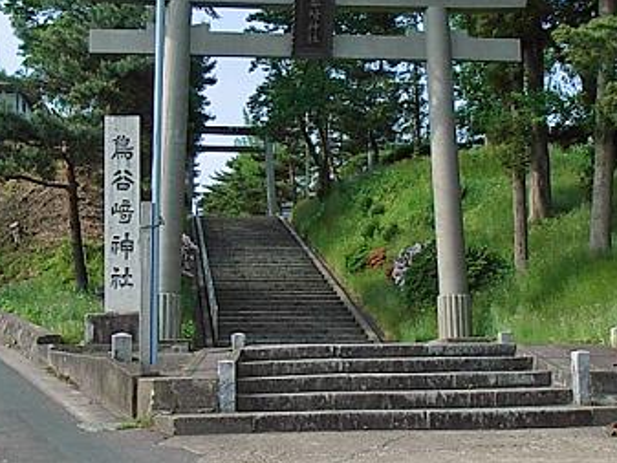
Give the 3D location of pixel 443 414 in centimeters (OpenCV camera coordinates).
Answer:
(153, 208, 1305)

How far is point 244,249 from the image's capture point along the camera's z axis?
32.9m

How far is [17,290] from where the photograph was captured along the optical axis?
3205 cm

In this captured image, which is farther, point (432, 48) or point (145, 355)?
point (432, 48)

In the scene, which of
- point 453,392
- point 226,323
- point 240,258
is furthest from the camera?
point 240,258

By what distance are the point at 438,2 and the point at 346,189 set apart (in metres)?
15.0

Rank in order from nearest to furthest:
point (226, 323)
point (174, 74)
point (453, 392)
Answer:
point (453, 392)
point (174, 74)
point (226, 323)

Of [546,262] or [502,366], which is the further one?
[546,262]

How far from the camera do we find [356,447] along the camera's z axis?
1161 centimetres

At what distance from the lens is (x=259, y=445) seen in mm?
11742

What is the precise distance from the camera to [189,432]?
41.0ft

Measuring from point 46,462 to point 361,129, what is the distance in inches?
1343

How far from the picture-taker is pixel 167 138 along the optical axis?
2017 cm

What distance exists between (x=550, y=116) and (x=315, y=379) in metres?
11.4

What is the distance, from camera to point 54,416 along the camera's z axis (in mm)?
13782

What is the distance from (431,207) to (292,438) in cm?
1841

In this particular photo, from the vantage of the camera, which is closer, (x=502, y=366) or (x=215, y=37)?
(x=502, y=366)

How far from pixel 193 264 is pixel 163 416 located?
58.9 ft

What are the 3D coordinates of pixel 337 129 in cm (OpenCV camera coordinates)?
(111, -394, 4419)

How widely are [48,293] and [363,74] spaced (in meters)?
14.9

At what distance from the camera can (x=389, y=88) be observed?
42397mm

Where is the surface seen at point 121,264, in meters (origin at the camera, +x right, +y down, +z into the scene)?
(-3.04, 0.54, 18.55)

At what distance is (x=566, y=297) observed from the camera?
21895 millimetres
